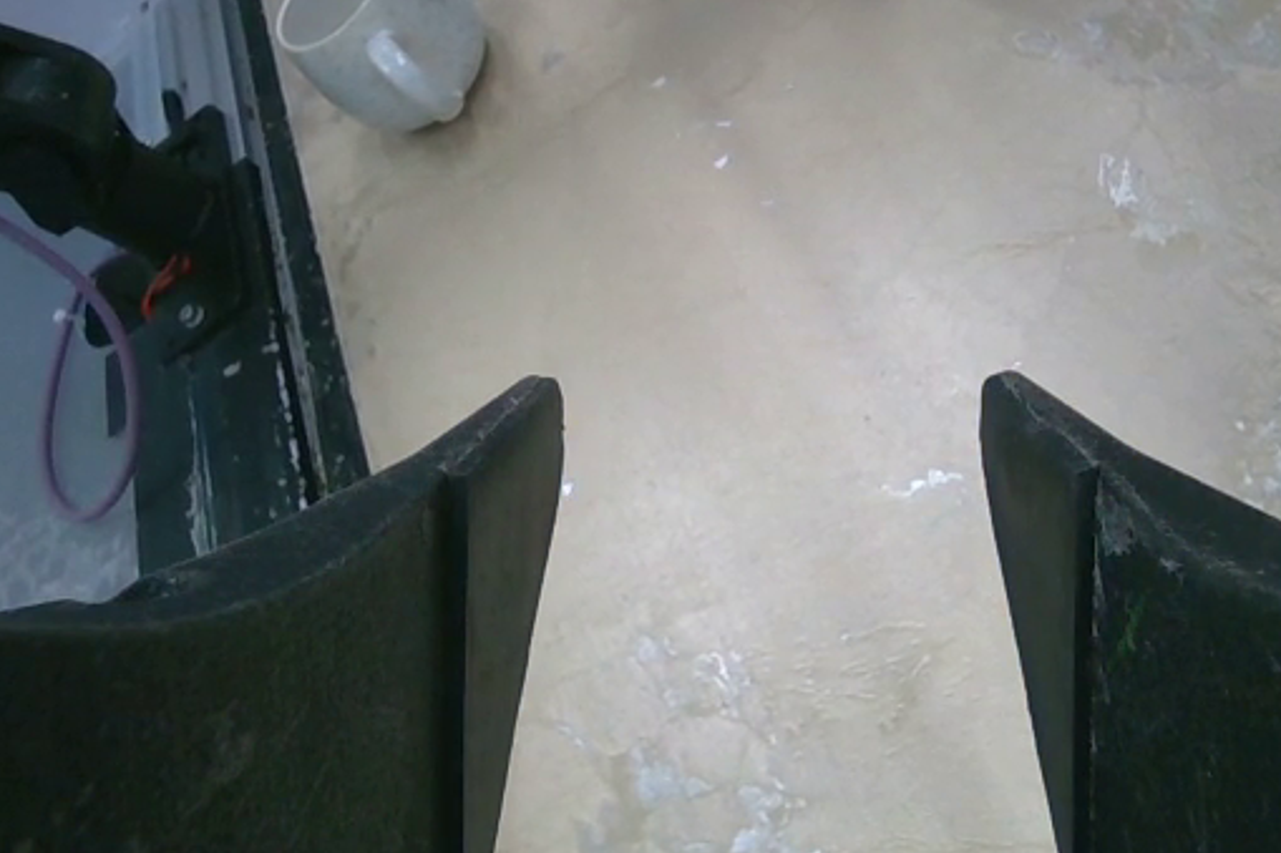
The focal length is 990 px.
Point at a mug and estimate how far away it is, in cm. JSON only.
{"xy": [376, 23], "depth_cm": 50.6}
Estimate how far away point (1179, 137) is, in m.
0.37
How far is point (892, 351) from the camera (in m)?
0.39
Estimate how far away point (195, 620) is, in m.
0.06
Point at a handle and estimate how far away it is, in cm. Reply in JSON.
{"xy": [444, 104], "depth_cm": 51.8}
